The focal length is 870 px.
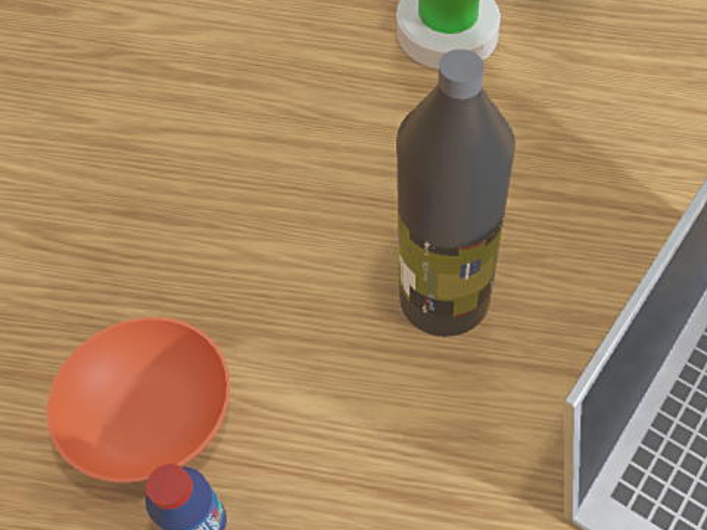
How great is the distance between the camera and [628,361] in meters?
0.626

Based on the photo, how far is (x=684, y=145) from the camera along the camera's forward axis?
0.915 meters

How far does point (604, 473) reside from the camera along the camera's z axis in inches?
28.41

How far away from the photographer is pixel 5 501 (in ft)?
2.487

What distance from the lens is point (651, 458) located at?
0.724m

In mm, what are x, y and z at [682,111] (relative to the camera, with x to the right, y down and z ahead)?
(369, -174, 940)

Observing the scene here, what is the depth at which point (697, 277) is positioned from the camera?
2.392 feet

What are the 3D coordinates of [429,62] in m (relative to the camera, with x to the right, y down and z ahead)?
(0.086, -0.228, 0.979)

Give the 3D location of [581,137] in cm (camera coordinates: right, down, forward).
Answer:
(24.8, -14.0, 92.7)

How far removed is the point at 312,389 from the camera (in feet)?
2.600

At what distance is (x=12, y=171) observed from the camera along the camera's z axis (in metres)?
0.938

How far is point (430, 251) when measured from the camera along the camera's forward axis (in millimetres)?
690
